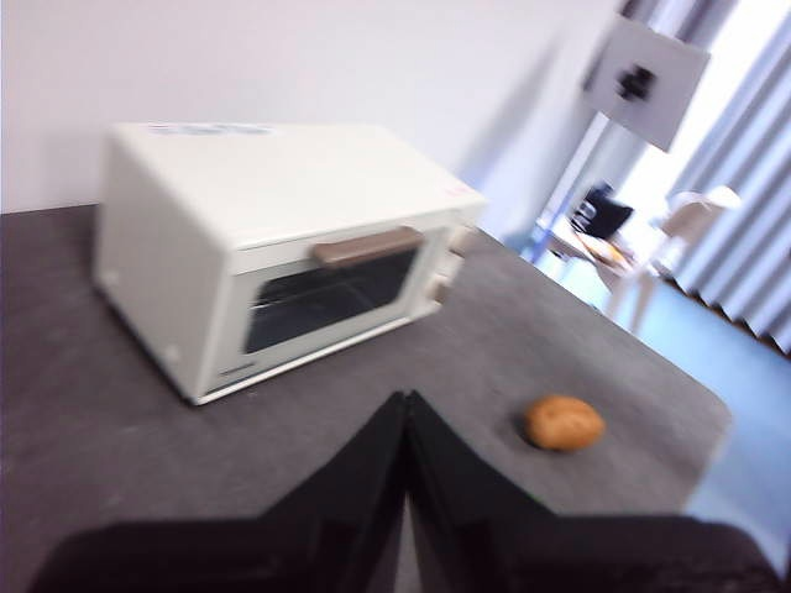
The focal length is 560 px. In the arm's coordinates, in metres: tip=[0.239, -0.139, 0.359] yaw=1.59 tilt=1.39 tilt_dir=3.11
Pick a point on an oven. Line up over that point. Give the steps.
Oven: pixel (286, 241)
Where the gripper would land: below the picture
Error right in the picture ≈ -0.063 m
Error up in the picture ≈ 0.325 m
Picture right, in the arm's axes = (cos(yaw), sin(yaw)) = (cos(1.59), sin(1.59)) = (-0.019, 1.000)
Picture up, in the arm's axes = (-sin(yaw), cos(yaw)) = (-1.000, -0.019)
Move = error right · picture right + error up · picture up = -0.063 · (-0.019, 1.000) + 0.325 · (-1.000, -0.019) = (-0.324, -0.069) m
Target = tip + move = (0.239, -0.139) + (-0.324, -0.069) = (-0.085, -0.208) m
Distance to move = √((-0.324)² + (-0.069)²) = 0.331 m
Lined up already (within 0.02 m)? 0.331 ≥ 0.02, so no
